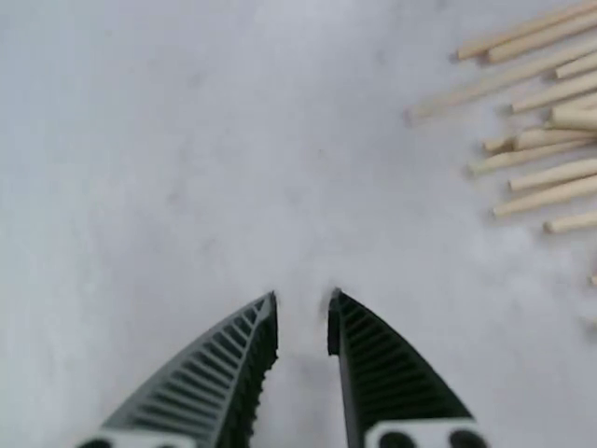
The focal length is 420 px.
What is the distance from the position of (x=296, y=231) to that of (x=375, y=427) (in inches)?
4.23

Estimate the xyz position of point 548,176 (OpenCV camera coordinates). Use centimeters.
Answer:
(9.0, -1.8, 15.1)

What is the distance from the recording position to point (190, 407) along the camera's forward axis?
0.284ft

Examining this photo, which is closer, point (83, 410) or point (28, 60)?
point (83, 410)

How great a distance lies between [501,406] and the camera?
141 mm

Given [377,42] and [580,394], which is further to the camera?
[377,42]

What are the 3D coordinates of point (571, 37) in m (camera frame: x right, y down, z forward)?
(0.104, -0.072, 0.161)

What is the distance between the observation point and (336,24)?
0.194 meters

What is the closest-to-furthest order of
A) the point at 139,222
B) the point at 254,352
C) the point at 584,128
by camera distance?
the point at 254,352
the point at 584,128
the point at 139,222

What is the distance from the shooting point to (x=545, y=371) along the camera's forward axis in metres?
0.140

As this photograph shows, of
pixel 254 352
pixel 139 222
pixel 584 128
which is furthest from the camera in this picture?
pixel 139 222

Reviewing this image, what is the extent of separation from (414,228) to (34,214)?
20.1 cm

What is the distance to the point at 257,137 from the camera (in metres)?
0.195

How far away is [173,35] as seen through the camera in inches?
8.88

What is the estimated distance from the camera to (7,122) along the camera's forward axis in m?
0.253

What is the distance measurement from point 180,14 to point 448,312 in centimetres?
20.1

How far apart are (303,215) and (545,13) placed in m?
0.123

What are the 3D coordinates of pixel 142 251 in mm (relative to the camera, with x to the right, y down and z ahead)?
(-75, 12, 202)

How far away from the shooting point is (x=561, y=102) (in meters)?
0.156

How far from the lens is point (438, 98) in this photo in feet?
0.561

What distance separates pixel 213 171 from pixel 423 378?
14.0cm

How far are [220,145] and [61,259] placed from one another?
10.3cm
